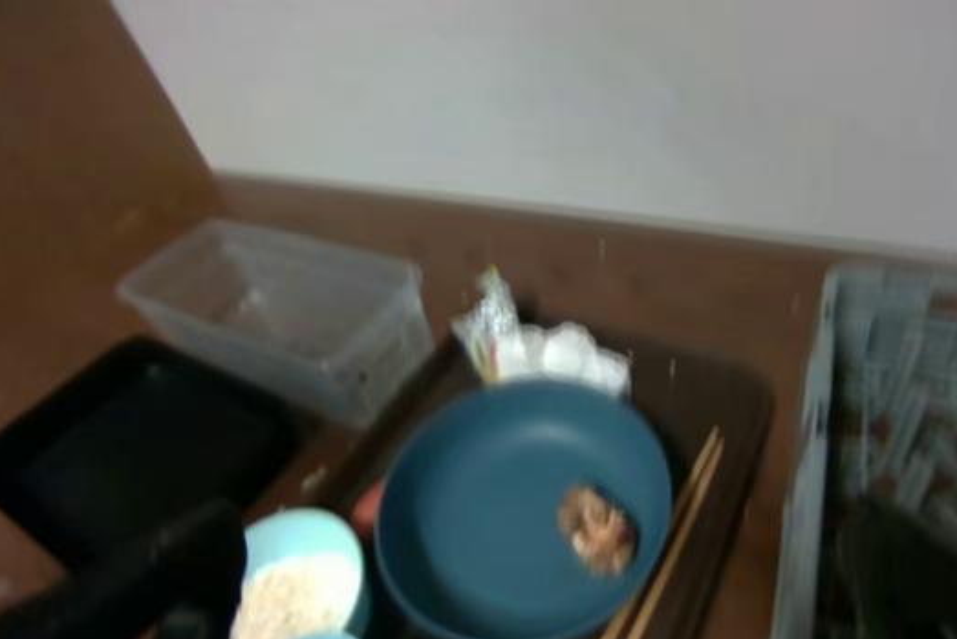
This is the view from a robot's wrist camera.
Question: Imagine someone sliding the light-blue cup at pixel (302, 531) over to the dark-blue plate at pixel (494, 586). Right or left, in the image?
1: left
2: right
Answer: 2

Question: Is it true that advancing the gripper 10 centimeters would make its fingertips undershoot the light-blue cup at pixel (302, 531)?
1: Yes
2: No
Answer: 1

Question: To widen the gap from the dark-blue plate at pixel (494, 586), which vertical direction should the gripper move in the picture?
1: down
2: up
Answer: 2

